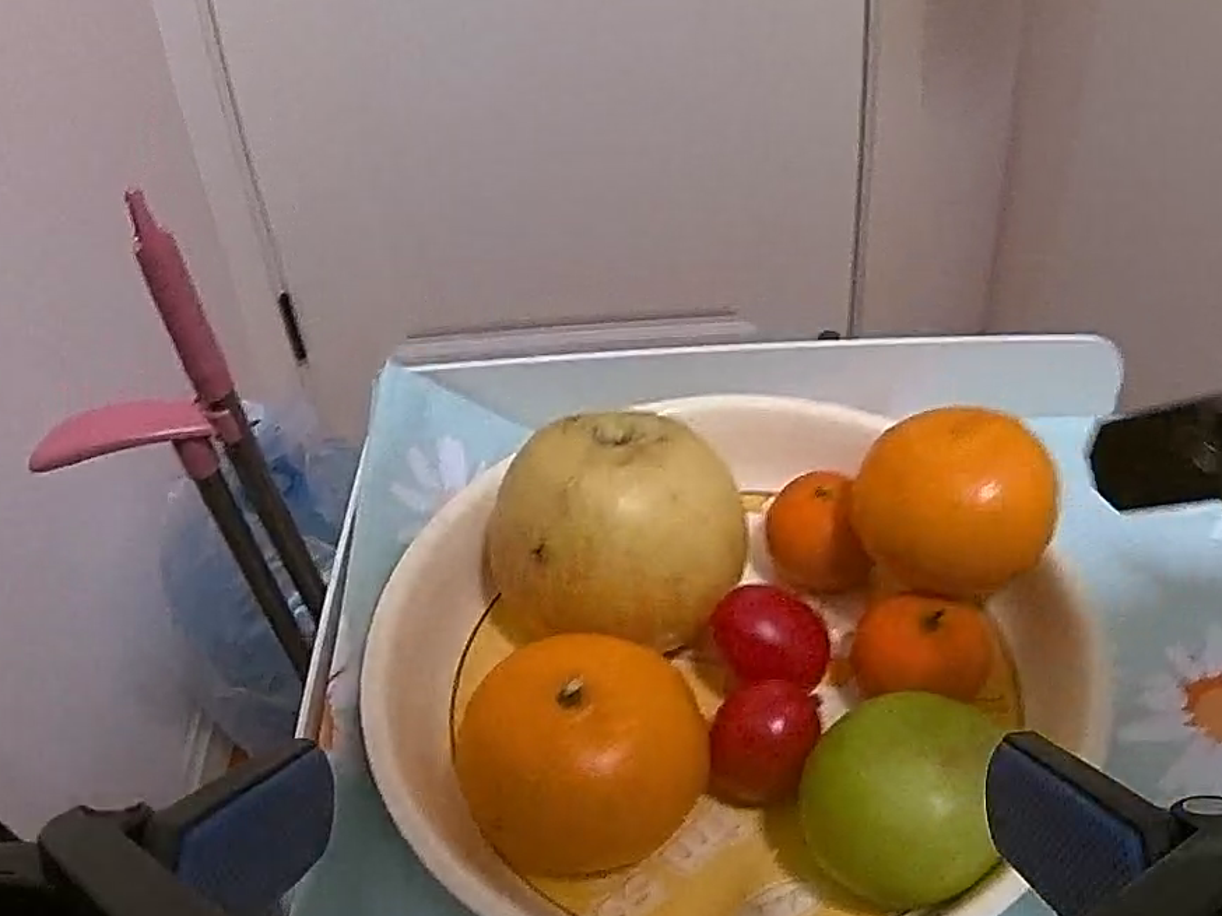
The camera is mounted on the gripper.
Prompt: What's the grasp width for the orange at (583, 743)? Measure in mm.
Response: 60 mm

Prompt: Compare the depth of the large pale yellow fruit at (614, 529) and the orange at (583, 743); which is closer to the camera?
Response: the orange

Prompt: Looking at this photo, what's the depth of the small red fruit at (769, 725)? Measure in mm.
Response: 256 mm

Prompt: Kindly provide the distance between the small red fruit at (769, 725) and the orange at (583, 743). Measure in mm.
Response: 50 mm

